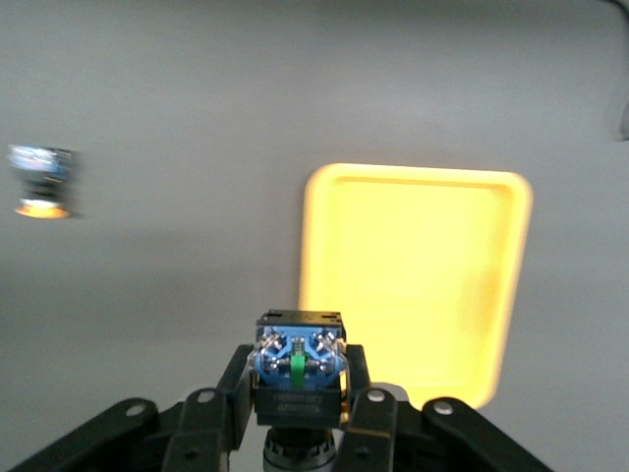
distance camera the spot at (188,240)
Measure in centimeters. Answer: 47 centimeters.
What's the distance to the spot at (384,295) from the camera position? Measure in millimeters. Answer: 501 millimeters.
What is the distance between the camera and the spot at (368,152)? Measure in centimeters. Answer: 45 centimeters.
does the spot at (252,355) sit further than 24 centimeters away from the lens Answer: No.
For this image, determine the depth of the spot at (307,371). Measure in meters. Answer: 0.13 meters.
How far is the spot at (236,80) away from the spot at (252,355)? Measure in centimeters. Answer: 36 centimeters.
